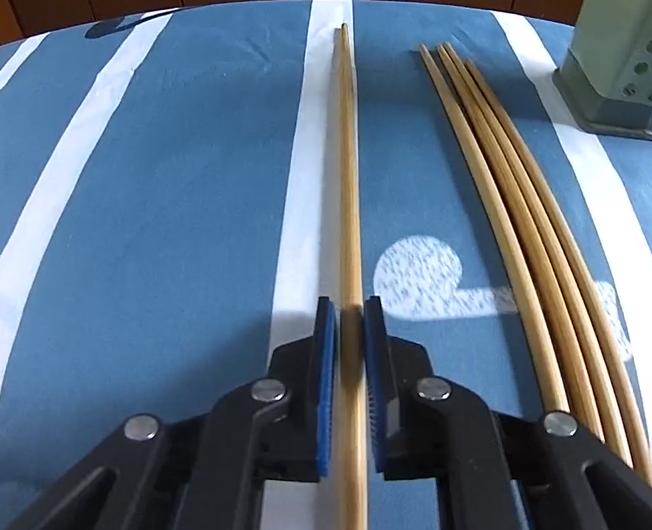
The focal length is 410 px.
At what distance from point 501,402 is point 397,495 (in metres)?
0.044

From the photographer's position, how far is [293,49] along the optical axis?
21.5cm

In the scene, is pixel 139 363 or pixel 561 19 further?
pixel 561 19

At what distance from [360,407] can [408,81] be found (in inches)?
6.47

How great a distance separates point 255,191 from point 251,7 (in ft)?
0.572

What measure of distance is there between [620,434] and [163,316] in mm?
162

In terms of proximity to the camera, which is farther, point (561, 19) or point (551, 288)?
point (561, 19)

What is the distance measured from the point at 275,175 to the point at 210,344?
0.075m

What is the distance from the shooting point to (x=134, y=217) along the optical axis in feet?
0.518

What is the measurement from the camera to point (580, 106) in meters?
0.184

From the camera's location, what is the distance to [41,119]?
195 mm

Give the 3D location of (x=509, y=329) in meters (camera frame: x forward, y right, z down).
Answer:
(0.131, 0.063, 0.024)

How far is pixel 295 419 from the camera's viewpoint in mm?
75

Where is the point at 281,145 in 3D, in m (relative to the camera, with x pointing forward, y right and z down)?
(0.176, -0.020, -0.053)

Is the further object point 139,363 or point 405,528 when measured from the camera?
point 139,363

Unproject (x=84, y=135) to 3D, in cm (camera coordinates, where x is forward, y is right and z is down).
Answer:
(18.5, -13.1, -6.5)

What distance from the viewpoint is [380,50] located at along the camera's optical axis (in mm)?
214

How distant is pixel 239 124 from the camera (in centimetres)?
18.4

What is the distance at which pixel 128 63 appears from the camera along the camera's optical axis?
218 mm

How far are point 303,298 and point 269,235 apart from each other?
2.9 centimetres

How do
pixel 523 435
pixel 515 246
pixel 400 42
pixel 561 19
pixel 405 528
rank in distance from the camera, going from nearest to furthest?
pixel 523 435 < pixel 405 528 < pixel 515 246 < pixel 400 42 < pixel 561 19

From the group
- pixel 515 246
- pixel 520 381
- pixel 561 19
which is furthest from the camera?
pixel 561 19

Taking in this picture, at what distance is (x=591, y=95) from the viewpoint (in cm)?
17.3
